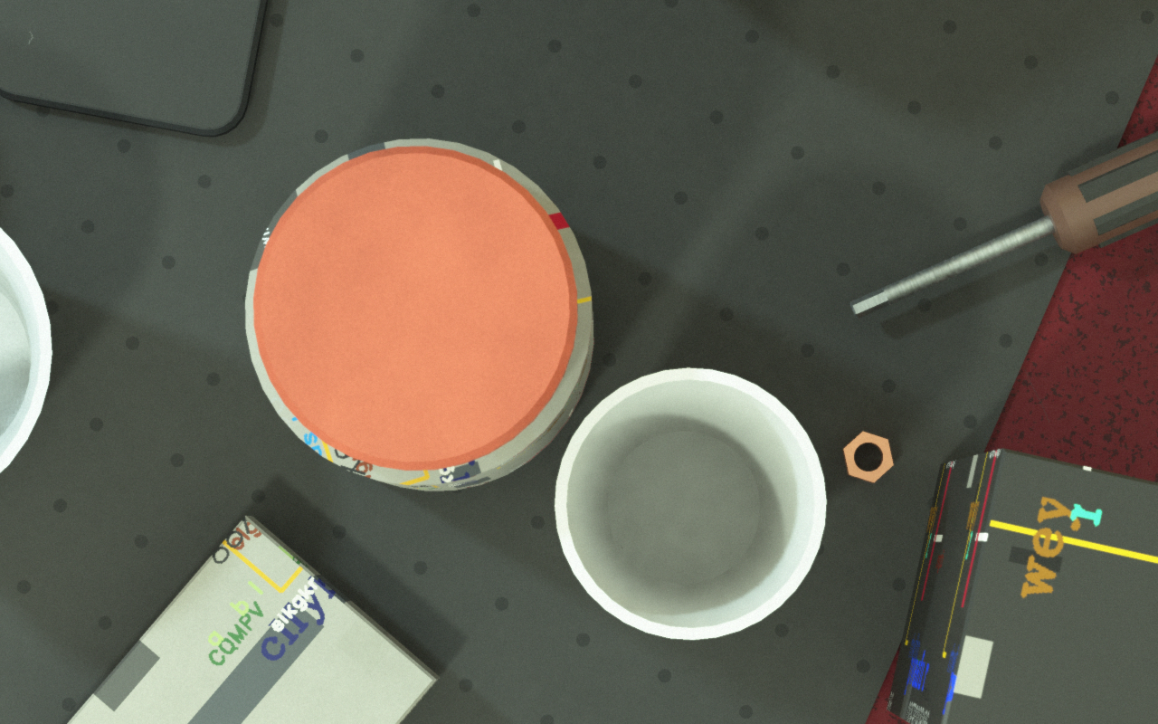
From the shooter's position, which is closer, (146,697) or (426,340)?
(426,340)

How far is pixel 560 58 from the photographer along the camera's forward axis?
1.242 metres

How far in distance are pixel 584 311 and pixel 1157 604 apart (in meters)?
0.172

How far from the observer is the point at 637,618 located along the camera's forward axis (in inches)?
44.36

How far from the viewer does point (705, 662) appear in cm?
123.5

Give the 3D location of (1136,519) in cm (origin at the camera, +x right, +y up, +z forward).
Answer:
(13.2, -3.7, 103.6)

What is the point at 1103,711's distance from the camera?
40.72 inches

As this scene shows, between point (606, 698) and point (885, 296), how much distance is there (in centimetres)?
13.8

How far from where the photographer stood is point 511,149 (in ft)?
4.073

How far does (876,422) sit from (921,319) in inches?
1.25

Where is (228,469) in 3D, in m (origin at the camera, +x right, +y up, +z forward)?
(-0.099, -0.030, 1.238)

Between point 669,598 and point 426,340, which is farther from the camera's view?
point 669,598

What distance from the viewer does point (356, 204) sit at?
1.097 m

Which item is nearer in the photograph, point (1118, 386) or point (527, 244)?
point (527, 244)

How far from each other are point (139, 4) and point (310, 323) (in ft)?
0.580

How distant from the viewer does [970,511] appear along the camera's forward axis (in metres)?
1.093

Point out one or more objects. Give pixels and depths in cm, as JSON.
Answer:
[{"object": "jar", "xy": [421, 315], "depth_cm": 109.6}]

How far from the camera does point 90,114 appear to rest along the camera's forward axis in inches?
48.71
